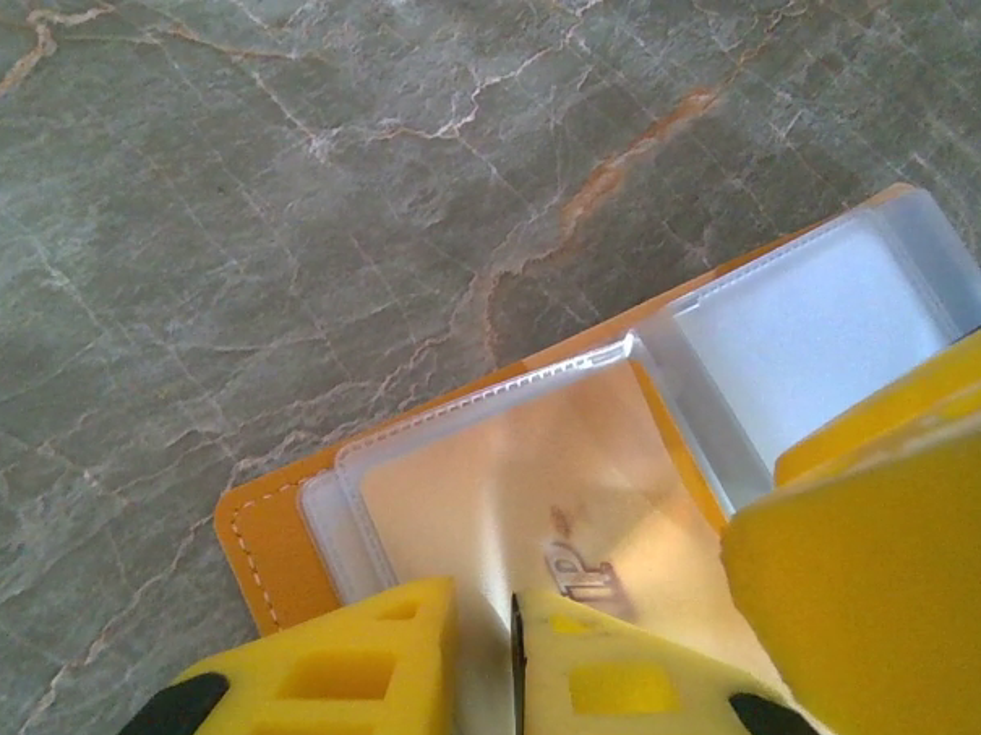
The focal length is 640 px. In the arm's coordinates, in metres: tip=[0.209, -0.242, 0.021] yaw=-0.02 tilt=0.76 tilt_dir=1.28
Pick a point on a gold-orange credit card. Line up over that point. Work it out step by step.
Gold-orange credit card: pixel (534, 471)
Spot straight below the gripper: (476, 624)
Gap right in the picture ≈ 0.011 m
Gap up in the picture ≈ 0.024 m
Picture right, in the arm's axes = (cos(yaw), sin(yaw)) = (cos(-0.02), sin(-0.02)) = (1.000, -0.020)
Picture up, in the arm's axes = (-sin(yaw), cos(yaw)) = (0.020, 1.000)
Move = gap right * picture right + gap up * picture up = 0.011 * (1.000, -0.020) + 0.024 * (0.020, 1.000) = (0.011, 0.024) m
Target = tip + move = (0.209, -0.242) + (0.011, 0.024) = (0.220, -0.218) m
Length of the move = sqrt(0.011^2 + 0.024^2) = 0.026 m
Already lined up (within 0.02 m)? 0.026 >= 0.02, so no
